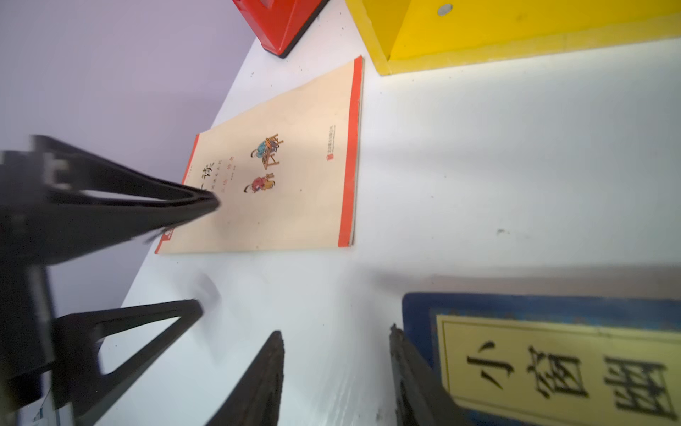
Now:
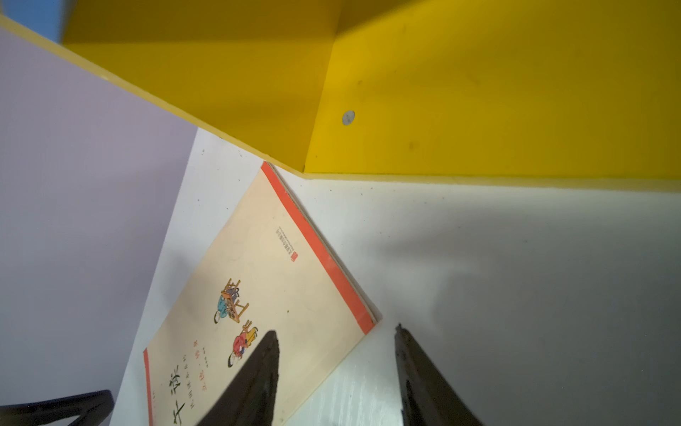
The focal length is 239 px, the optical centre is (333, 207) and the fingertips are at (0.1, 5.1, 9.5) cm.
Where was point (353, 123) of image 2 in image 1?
[450, 13]
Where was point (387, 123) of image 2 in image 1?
[489, 7]
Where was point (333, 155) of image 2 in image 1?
[425, 41]
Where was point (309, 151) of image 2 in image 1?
[396, 43]
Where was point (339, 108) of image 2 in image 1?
[434, 4]
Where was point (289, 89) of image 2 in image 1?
out of view
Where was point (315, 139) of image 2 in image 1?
[404, 33]
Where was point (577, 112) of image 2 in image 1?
out of view
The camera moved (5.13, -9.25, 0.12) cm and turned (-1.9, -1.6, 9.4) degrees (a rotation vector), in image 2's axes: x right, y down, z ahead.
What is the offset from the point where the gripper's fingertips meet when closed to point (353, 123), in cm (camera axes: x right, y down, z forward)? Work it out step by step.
Match in image 1: (450, 13)
Lens distortion: small
Corrected for the turn = (450, 13) rotated by (1.9, 1.6, -9.4) degrees = (426, -21)
Disparity in y = -21 - 123 = -144 px
Pixels from centre = -21 - 207 = -228 px
Depth = (focal length * move down - pixels from centre * move ahead) / disparity = (239 * (-9.25) - (-228) * 0.12) / (-144) = (-2210.75 - (-27.36)) / (-144) = -2183.39 / (-144) = 15.2 cm
Right of the camera ≈ 1.3 cm
Down from the camera ≈ -5.0 cm
Offset = (right, down, depth) - fingertips = (1.3, -5.0, 15.2) - (0.1, 5.1, 9.5) = (1.2, -10.1, 5.7) cm
Is that point where the fingertips would close? no
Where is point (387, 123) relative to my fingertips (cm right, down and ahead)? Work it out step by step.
Match in image 1: (489, 7)
Lens distortion: small
Corrected for the turn = (489, 7) rotated by (1.9, 1.6, -9.4) degrees = (466, -35)
Disparity in y = -35 - 123 = -158 px
Pixels from centre = -35 - 207 = -242 px
Depth = (focal length * move down - pixels from centre * move ahead) / disparity = (239 * (-9.25) - (-242) * 0.12) / (-158) = (-2210.75 - (-29.04)) / (-158) = -2181.71 / (-158) = 13.8 cm
Right of the camera ≈ 3.1 cm
Down from the camera ≈ -4.5 cm
Offset = (right, down, depth) - fingertips = (3.1, -4.5, 13.8) - (0.1, 5.1, 9.5) = (3.0, -9.6, 4.3) cm
Is that point where the fingertips would close? no
